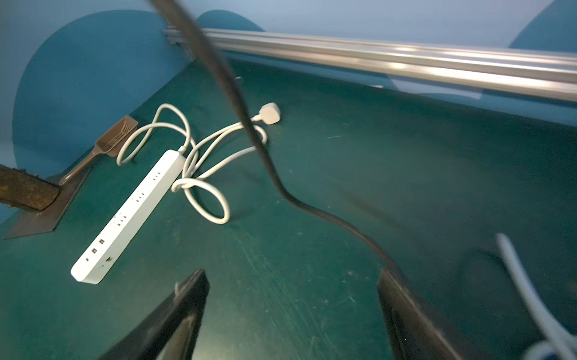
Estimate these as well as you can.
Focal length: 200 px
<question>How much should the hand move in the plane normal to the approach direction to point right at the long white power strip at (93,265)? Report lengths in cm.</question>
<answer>29.6 cm to the left, 16.9 cm down</answer>
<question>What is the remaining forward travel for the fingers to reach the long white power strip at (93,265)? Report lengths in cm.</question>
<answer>14.7 cm</answer>
